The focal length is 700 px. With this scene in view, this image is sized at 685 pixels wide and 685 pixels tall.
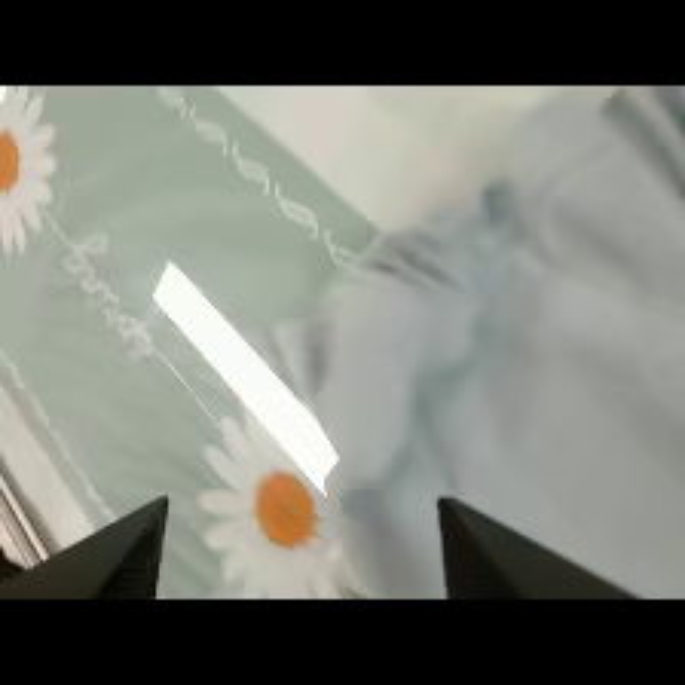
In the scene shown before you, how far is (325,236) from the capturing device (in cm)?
31.7

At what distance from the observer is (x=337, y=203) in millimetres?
310

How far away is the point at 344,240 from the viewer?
0.311 m

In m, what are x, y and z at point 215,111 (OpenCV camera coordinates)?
(-0.041, -0.135, 0.351)

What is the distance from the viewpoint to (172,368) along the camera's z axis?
39.1 centimetres

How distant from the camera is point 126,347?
1.370 ft

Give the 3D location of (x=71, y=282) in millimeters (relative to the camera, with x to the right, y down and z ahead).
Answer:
(-144, -63, 448)

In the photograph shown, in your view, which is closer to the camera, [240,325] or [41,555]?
[240,325]

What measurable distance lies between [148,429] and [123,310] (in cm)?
7.2

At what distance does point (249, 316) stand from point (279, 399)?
4.5 cm

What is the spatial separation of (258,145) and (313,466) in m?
0.156

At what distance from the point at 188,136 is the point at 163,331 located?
106 millimetres

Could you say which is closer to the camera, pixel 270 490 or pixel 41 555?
pixel 270 490

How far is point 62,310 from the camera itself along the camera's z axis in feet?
1.504

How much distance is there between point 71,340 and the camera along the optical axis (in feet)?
1.497

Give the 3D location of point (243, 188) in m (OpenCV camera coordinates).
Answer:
(-0.027, -0.095, 0.345)

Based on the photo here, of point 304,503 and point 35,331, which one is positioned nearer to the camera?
point 304,503

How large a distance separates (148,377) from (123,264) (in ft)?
0.223

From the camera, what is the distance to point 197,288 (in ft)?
1.228

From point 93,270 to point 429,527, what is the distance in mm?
261

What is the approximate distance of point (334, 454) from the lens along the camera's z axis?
1.067 ft
